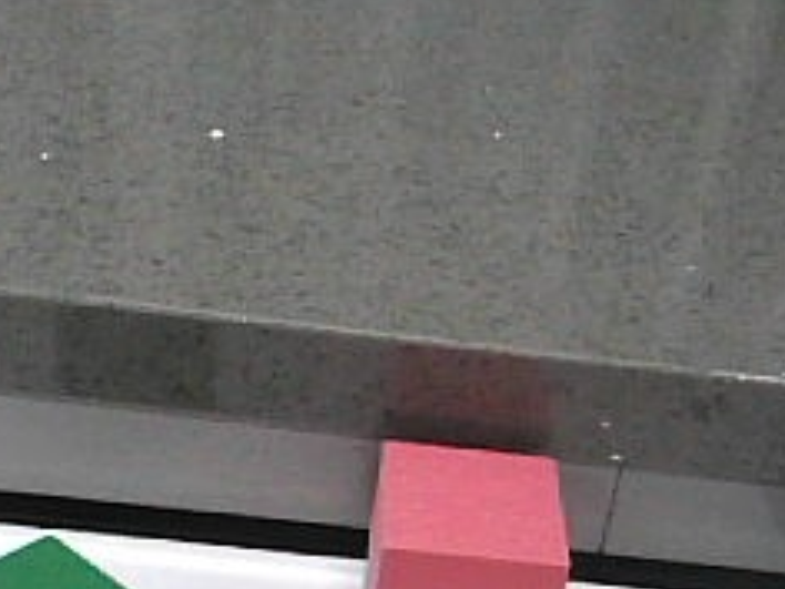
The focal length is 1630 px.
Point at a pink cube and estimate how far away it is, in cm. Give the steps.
Position in the image: (470, 544)
Opposite edges: (371, 566), (563, 586)
Size in the image = √((563 − 371)² + (586 − 566)²) = 193 px
True size ≈ 6.0 cm
Depth = focal length × true size / size in the image = 1630 × 6.0 / 193 = 50.7 cm
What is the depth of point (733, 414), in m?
0.554
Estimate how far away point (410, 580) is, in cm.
50.4
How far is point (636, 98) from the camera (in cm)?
77.3
